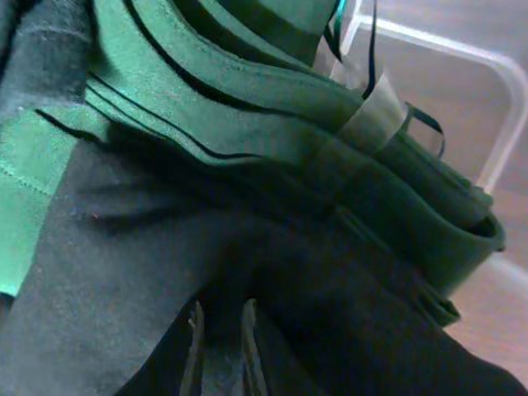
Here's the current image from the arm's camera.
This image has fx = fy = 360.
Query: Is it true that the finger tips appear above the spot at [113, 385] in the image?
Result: Yes.
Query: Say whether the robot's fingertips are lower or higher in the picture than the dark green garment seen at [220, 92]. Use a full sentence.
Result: In the picture, the robot's fingertips appear lower than the dark green garment seen at [220, 92].
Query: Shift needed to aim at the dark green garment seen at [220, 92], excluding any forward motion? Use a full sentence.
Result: Relative to where the gripper currently aims, the dark green garment seen at [220, 92] lies 0.1 centimetres to the left and 5.7 centimetres up.
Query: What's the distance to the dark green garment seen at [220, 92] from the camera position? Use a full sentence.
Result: From the lens, the dark green garment seen at [220, 92] is about 9.3 centimetres away.
